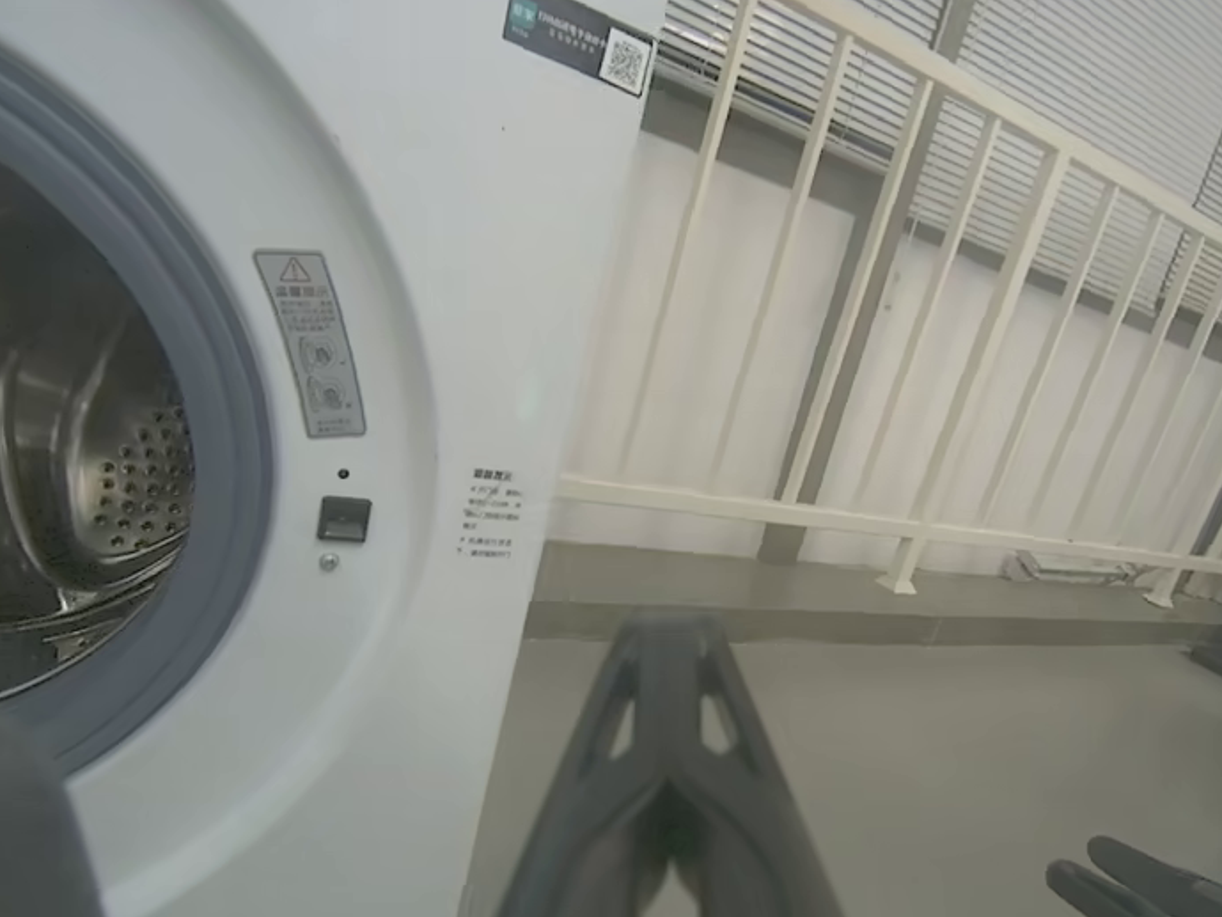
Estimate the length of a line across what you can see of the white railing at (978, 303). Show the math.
Real size ≈ 94.0 cm
Endpoints: (899, 589), (1033, 110)
Size in the image = √((1033 − 899)² + (589 − 110)²) = 497 px
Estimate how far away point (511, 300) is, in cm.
39.0
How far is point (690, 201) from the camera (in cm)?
141.6
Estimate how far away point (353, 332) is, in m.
0.38
